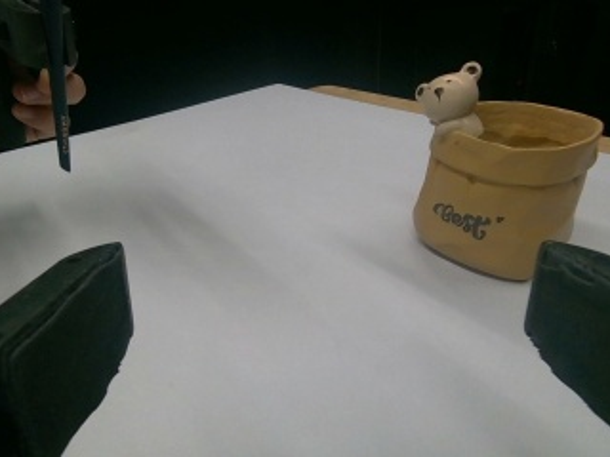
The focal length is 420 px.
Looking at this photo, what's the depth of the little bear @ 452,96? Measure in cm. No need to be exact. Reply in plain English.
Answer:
It's roughly 21 cm from the lens.
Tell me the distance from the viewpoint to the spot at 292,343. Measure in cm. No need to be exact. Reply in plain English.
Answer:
It's about 20 cm away.
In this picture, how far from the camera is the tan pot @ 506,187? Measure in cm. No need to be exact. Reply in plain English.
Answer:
Somewhere near 20 cm.
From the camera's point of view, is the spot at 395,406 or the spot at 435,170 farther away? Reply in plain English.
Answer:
I'd go with the spot at 435,170.
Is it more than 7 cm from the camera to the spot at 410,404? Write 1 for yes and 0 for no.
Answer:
1
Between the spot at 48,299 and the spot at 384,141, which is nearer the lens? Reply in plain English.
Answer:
The spot at 48,299 is nearer the lens.
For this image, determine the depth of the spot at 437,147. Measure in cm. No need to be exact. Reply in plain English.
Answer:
About 23 cm.
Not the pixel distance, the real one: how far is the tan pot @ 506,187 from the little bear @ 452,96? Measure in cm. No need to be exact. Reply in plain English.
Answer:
Estimated: 5 cm.
